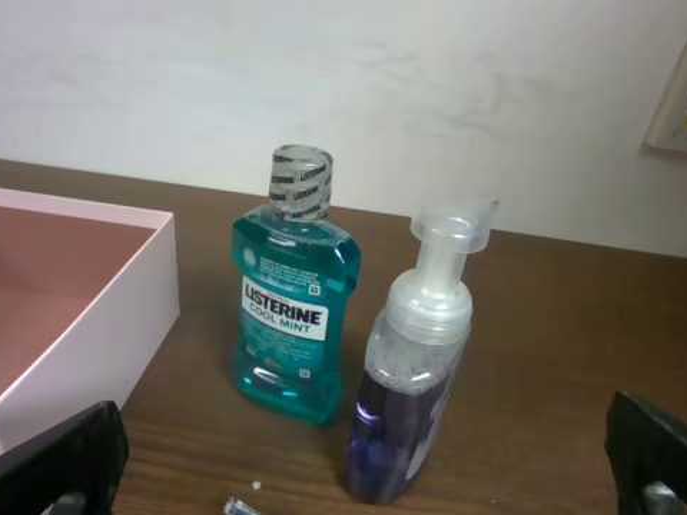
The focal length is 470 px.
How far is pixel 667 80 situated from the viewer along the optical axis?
52.0cm

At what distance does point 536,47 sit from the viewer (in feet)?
1.689

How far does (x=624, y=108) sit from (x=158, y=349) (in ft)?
1.849

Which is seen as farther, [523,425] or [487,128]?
[487,128]

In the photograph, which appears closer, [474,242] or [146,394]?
[474,242]

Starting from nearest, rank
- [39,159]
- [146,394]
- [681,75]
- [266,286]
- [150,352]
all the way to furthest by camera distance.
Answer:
[266,286] < [146,394] < [150,352] < [681,75] < [39,159]

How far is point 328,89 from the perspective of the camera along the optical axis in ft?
1.820

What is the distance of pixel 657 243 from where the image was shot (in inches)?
24.38

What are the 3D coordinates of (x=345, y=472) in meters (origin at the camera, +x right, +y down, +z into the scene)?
(0.001, 0.126, 0.272)

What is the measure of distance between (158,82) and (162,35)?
0.179ft

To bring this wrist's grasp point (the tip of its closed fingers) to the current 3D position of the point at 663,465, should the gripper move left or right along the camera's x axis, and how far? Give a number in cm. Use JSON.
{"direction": "right", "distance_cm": 5.0}

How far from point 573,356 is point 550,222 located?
10.24 inches

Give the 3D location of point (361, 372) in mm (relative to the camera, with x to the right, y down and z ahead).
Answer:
(14, 88, 356)

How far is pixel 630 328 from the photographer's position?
45.7 centimetres

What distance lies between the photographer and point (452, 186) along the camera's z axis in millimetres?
603

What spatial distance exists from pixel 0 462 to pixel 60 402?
0.184 meters

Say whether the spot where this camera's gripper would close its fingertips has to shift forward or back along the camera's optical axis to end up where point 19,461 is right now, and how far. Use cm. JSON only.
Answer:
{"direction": "back", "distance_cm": 2.7}

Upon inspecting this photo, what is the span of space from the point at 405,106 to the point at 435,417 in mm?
414

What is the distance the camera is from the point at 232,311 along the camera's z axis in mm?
403

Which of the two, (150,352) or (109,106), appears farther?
(109,106)

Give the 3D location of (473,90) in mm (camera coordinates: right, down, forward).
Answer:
(153, -196, 543)

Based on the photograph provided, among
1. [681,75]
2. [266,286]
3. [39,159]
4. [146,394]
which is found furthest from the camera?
[39,159]

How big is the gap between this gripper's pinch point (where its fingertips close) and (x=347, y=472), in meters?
0.194

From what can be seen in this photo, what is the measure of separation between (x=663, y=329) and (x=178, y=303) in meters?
0.467

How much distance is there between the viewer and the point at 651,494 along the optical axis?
0.079 m

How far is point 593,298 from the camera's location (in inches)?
19.62

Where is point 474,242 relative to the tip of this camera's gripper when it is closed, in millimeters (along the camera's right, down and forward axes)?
(58, -41, 115)
